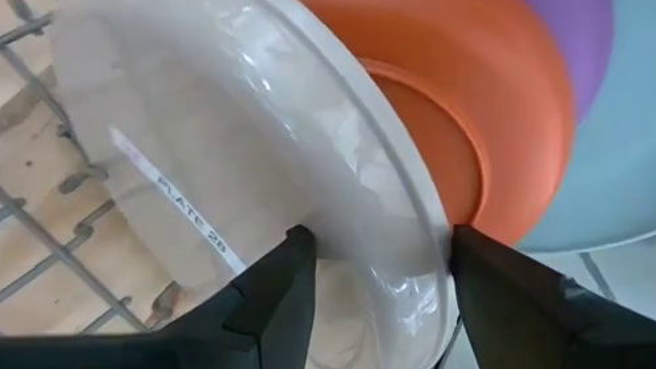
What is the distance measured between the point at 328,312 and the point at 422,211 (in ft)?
0.136

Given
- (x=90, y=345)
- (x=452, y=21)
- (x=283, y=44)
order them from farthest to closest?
(x=452, y=21) > (x=283, y=44) > (x=90, y=345)

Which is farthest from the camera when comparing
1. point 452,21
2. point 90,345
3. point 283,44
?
point 452,21

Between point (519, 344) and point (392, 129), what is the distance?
0.154 ft

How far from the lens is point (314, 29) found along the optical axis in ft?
0.286

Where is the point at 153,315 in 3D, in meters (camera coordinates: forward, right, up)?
(0.235, -0.094, -0.070)

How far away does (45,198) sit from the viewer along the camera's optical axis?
212 millimetres

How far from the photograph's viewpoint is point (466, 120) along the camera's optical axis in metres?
0.118

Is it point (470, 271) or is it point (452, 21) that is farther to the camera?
point (452, 21)

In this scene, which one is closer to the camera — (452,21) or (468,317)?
(468,317)

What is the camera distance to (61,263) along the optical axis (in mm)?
216

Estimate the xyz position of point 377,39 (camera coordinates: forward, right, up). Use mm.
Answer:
(115, 14, 40)

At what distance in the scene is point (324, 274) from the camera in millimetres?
110

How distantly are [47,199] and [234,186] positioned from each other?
0.482 ft

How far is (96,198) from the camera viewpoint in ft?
0.732

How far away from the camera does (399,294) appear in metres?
0.102

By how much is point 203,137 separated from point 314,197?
1.45 inches

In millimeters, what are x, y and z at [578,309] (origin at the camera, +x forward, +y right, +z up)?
(64, 37, -19)

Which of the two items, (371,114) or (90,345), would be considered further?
(371,114)

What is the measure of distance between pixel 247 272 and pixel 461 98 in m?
0.076

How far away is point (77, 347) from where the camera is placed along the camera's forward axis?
0.117ft

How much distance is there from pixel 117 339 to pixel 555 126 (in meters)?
0.127

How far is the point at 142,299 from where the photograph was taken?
23.2 cm
